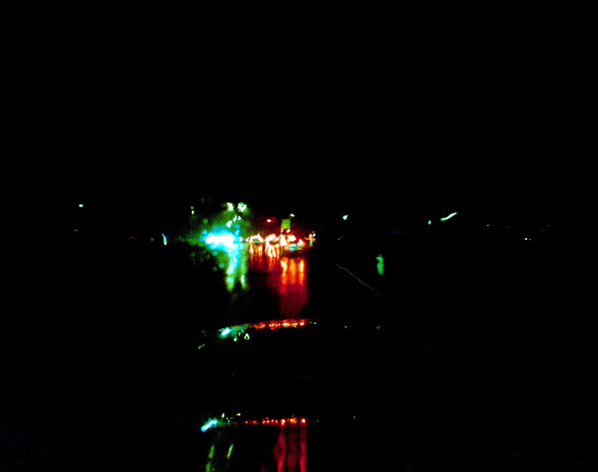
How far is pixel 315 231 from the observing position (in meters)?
70.1

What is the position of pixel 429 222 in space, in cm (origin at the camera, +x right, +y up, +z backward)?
(554, 51, -985)

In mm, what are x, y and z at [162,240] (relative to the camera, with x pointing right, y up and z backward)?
(-37479, -1443, -59794)

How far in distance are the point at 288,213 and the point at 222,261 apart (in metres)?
55.0

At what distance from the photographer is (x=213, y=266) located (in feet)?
37.2

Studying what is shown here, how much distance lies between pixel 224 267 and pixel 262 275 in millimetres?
3389

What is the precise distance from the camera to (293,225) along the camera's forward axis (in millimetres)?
68141

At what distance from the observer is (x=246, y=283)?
7.04m

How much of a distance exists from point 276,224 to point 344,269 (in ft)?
193

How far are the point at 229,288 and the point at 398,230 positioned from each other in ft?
33.7

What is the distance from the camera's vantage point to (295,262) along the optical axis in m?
16.6

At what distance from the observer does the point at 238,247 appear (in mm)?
61207

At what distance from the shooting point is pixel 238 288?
650 cm

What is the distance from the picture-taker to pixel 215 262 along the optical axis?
12.7 m

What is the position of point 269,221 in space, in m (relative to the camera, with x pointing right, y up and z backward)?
(-9.96, 3.91, -66.37)

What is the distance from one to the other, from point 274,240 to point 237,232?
23.2 m

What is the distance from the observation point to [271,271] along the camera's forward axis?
967 cm
